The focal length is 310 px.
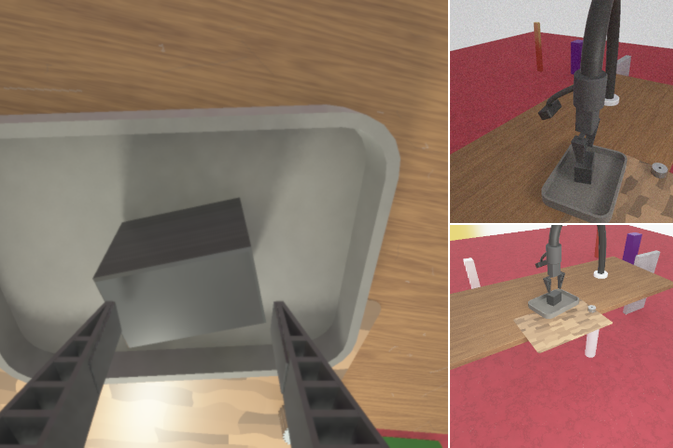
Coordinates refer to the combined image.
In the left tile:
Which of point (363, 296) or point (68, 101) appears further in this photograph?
point (363, 296)

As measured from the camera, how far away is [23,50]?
13.8 centimetres

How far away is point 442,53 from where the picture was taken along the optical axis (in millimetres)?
147

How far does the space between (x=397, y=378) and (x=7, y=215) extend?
0.310 metres

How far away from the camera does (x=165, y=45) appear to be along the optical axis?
140 mm

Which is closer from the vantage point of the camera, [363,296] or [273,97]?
[273,97]

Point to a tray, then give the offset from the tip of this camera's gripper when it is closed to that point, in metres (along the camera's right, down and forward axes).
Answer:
[78,191], offset (-0.067, -0.055, 0.040)

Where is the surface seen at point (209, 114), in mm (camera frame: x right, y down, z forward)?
(-6, -49, 137)

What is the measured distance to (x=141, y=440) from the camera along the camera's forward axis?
0.944 feet

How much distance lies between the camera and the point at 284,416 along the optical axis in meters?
0.262

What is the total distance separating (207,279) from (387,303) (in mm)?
155

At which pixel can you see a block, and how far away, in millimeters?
(182, 274), 130 millimeters

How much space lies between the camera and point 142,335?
14.6cm

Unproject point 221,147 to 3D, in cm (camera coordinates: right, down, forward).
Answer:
(-0.1, -3.9, 16.0)

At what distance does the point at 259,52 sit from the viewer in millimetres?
143

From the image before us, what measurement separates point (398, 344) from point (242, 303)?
0.173 metres

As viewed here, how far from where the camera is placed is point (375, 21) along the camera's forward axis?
140 millimetres

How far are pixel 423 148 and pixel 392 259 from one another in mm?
72
